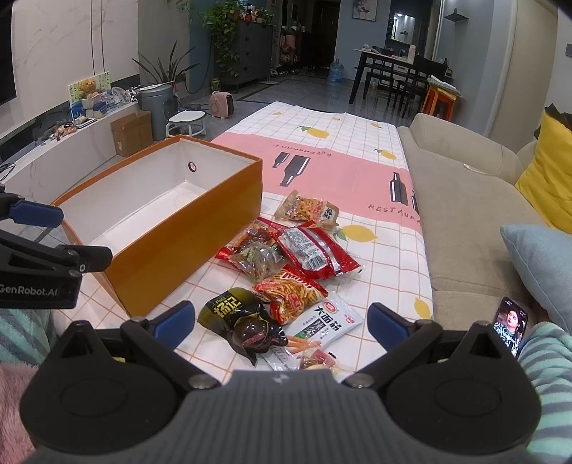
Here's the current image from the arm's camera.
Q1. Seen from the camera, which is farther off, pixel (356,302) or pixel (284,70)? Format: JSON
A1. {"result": "pixel (284,70)"}

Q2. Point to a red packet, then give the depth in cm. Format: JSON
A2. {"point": [315, 250], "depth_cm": 36.6}

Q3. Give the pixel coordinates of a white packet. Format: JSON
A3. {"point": [329, 321]}

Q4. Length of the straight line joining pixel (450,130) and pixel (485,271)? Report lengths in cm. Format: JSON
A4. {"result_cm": 80.6}

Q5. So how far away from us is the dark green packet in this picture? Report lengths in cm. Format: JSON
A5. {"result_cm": 28.9}

